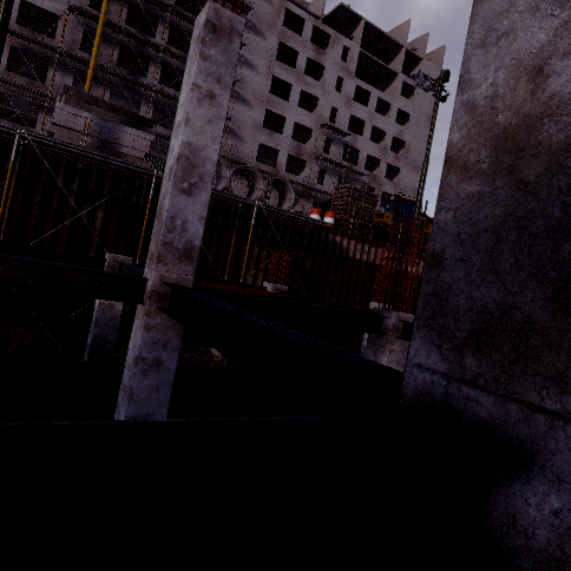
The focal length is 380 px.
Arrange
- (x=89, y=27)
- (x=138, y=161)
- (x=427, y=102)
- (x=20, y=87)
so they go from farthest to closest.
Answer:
1. (x=427, y=102)
2. (x=89, y=27)
3. (x=20, y=87)
4. (x=138, y=161)

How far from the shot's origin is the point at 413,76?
77.2 feet

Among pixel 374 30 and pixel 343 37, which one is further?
pixel 374 30

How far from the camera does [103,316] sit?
9551mm

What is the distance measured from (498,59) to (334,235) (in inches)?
704

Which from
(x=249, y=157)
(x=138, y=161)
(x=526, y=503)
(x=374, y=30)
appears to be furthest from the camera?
(x=374, y=30)

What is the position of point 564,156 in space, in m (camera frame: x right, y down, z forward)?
(0.87, -0.41, 1.21)

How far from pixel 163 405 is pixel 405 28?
63.6 meters

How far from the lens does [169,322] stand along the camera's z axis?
17.9ft

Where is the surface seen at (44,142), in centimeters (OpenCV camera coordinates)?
(-720, -428, 1059)

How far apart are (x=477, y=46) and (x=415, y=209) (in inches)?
908

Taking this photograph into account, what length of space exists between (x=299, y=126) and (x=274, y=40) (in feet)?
32.6

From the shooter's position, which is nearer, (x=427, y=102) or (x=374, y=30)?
(x=374, y=30)

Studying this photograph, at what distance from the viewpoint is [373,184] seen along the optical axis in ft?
171

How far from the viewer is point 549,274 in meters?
1.21

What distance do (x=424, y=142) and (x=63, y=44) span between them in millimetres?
47531

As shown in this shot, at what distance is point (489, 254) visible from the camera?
137cm

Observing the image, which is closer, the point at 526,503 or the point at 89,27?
the point at 526,503

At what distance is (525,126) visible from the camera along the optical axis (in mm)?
1317

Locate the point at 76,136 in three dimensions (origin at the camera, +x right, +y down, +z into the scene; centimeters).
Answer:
(-898, -640, 1528)

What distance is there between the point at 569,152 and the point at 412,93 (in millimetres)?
63463

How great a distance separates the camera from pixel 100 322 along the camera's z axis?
954 centimetres

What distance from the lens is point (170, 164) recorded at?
5.48m
